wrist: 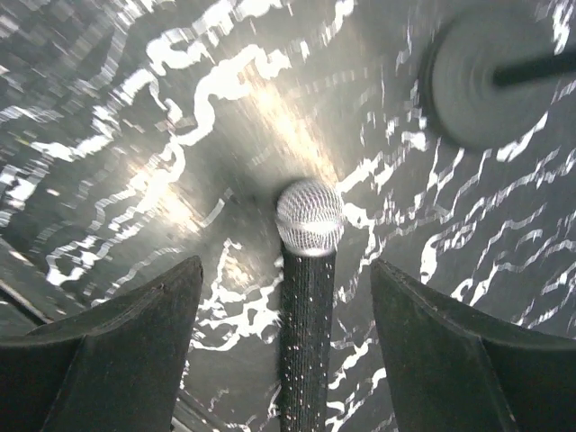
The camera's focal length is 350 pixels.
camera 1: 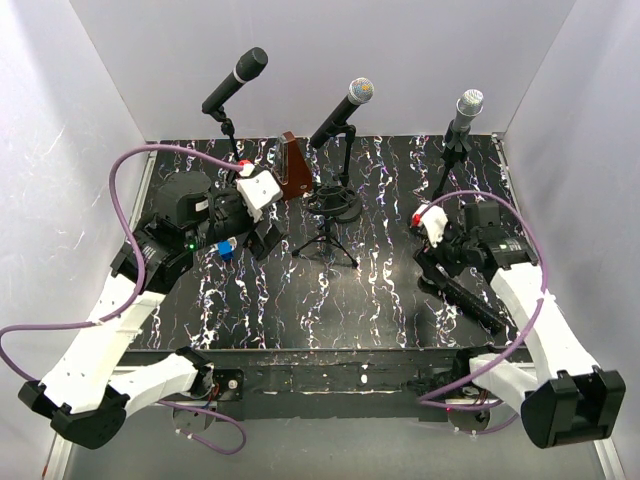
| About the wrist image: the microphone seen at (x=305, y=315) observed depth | 26.5 cm |
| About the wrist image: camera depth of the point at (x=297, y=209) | 23.8 cm |
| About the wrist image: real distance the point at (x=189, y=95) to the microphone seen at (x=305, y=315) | 18.1 cm |
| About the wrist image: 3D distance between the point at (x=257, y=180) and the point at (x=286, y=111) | 5.6 cm |
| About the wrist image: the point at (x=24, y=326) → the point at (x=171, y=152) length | 18.1 cm |
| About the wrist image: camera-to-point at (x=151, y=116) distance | 25.1 cm |
